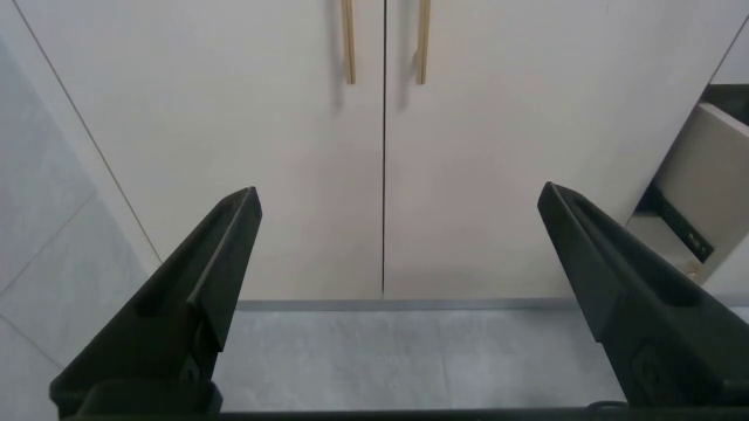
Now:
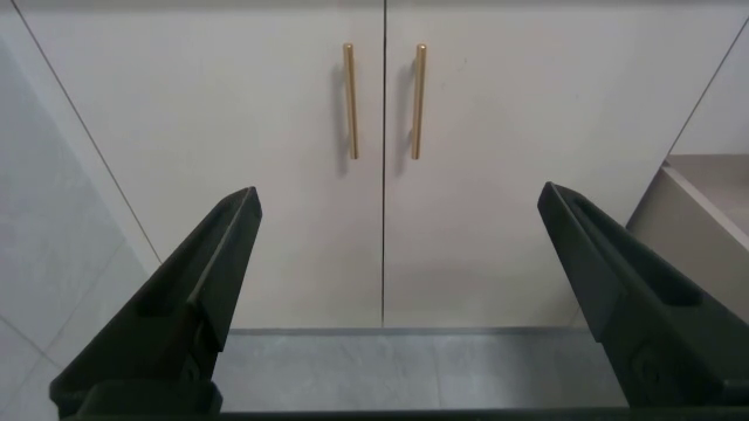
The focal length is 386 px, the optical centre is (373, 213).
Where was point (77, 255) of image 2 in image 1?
[38, 201]
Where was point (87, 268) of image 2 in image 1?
[50, 217]
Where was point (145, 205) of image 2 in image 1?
[118, 148]
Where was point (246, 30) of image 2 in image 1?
out of view
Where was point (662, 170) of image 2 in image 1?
[698, 107]
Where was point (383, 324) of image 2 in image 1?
[383, 296]
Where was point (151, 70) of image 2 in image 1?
out of view
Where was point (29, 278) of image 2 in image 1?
out of view
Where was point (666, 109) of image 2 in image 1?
[711, 25]
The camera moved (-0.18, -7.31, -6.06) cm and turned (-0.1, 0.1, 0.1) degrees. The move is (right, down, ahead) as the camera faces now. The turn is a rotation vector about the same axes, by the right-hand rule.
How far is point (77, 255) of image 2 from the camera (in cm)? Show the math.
In image 1: (38, 201)
Lens distortion: small
Corrected for the turn = (38, 201) rotated by (0.1, -0.1, -0.1) degrees = (37, 201)
Shift in y = 201 - 255 = -54 px
Pixels from centre = 201 - 213 = -12 px
Depth = (focal length * move down - pixels from centre * move ahead) / shift = (386 * (-7.31) - (-12) * (-6.06)) / (-54) = (-2821.66 - 72.72) / (-54) = -2894.38 / (-54) = 53.6 cm
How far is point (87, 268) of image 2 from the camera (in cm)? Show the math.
In image 1: (50, 217)
Lens distortion: small
Corrected for the turn = (50, 217) rotated by (0.1, -0.1, -0.1) degrees = (49, 217)
Shift in y = 217 - 268 = -51 px
Pixels from centre = 217 - 213 = 4 px
Depth = (focal length * move down - pixels from centre * move ahead) / shift = (386 * (-7.31) - 4 * (-6.06)) / (-51) = (-2821.66 - (-24.24)) / (-51) = -2797.42 / (-51) = 54.9 cm
